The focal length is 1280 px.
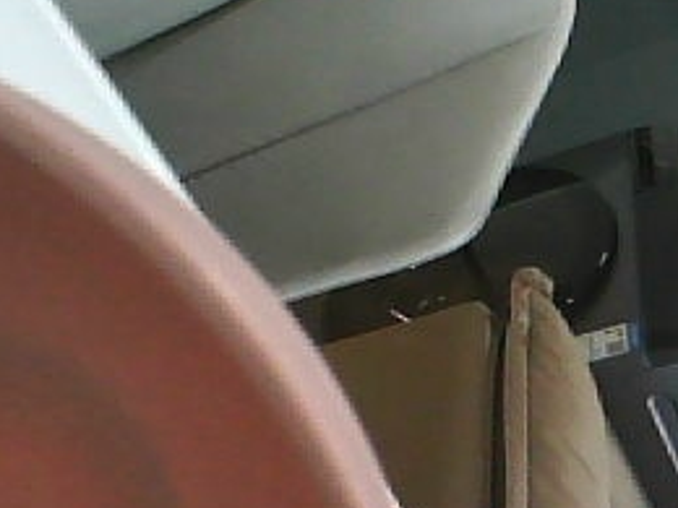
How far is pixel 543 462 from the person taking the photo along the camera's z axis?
1486 mm

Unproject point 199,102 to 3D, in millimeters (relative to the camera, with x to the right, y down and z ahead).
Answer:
(-121, -131, 1128)

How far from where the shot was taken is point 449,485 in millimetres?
1482

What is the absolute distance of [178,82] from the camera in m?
1.127

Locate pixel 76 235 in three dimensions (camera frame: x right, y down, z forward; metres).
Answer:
(-0.028, -0.002, 0.139)

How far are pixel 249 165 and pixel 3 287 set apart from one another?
0.981m

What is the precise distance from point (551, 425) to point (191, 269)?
1.468m

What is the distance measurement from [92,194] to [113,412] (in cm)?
5.5

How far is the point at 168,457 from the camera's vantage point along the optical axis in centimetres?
15.6

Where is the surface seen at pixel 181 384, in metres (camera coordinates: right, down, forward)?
(-0.018, 0.015, 0.148)

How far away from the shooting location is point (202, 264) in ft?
0.351

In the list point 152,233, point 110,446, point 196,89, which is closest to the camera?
point 152,233

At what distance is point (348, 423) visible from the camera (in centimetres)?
10.6

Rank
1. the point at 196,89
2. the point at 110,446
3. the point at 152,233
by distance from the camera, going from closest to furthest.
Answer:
the point at 152,233, the point at 110,446, the point at 196,89

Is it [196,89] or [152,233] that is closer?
[152,233]

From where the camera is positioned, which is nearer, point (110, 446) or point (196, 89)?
point (110, 446)

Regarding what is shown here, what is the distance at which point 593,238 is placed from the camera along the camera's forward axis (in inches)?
81.34

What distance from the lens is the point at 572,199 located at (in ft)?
7.095

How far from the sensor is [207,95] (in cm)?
112.5

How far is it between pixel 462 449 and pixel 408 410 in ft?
0.414

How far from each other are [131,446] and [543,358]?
4.875ft

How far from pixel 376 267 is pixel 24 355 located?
37.00 inches
